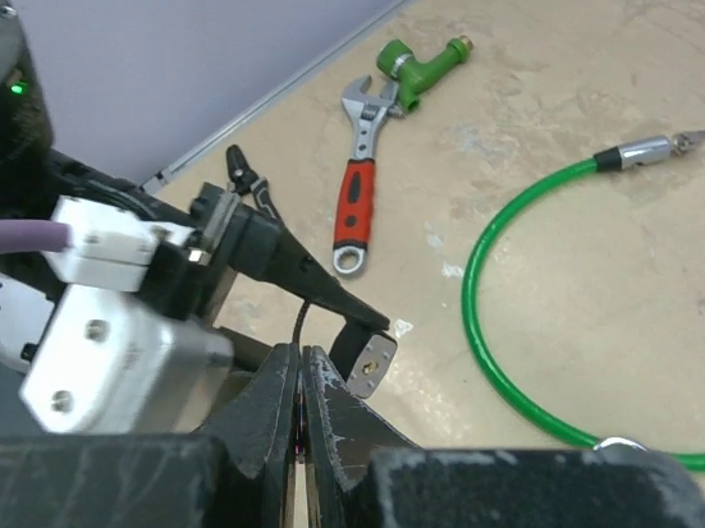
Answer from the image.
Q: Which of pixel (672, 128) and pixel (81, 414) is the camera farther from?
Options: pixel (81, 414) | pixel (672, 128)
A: pixel (672, 128)
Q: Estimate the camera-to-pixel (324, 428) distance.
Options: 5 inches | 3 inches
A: 3 inches
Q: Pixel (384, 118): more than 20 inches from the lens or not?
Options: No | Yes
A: Yes
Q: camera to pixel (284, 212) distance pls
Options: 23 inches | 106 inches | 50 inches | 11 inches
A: 23 inches
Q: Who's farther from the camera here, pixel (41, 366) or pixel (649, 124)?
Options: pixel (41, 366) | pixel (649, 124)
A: pixel (649, 124)
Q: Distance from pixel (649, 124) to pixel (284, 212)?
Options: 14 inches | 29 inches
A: 14 inches
